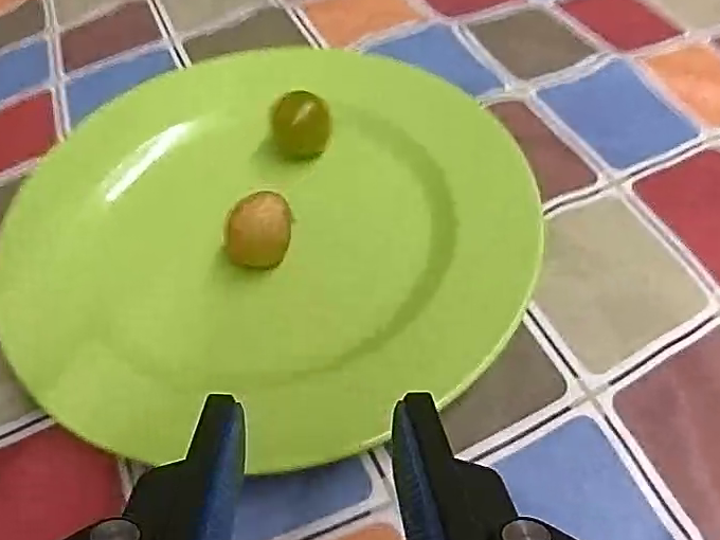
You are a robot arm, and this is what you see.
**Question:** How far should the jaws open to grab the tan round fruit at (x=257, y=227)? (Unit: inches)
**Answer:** 1.0 inches

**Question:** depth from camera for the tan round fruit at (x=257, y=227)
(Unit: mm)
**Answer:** 241 millimeters

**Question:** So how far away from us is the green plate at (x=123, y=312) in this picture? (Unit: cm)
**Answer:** 24.3 centimeters

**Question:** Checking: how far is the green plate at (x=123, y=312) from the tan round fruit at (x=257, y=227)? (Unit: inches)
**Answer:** 2.4 inches

